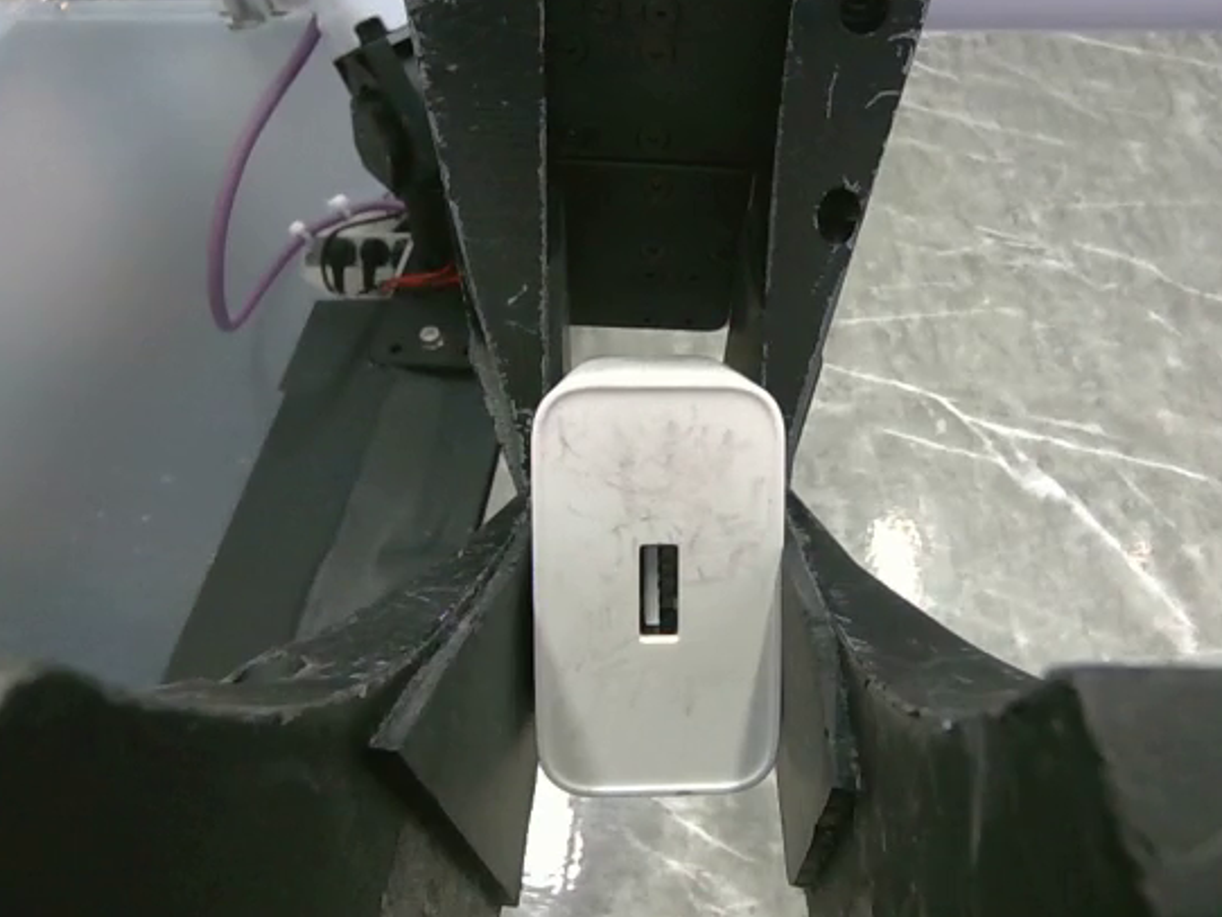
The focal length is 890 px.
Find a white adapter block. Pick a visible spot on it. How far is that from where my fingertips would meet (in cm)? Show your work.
Where the fingertips would meet: at (660, 505), depth: about 14.9 cm
White adapter block: at (658, 457), depth: about 11.1 cm
Ahead = object depth - fingertip depth = 11.1 - 14.9 = -3.8 cm
Right of the fingertips: about 0.1 cm
Down from the fingertips: about -1.1 cm
Total distance = sqrt(ahead^2 + right^2 + down^2) = sqrt((-3.8)^2 + 0.1^2 + (-1.1)^2) = 4.0 cm
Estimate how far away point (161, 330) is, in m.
0.504
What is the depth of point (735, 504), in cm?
11.1
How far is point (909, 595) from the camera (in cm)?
38.5
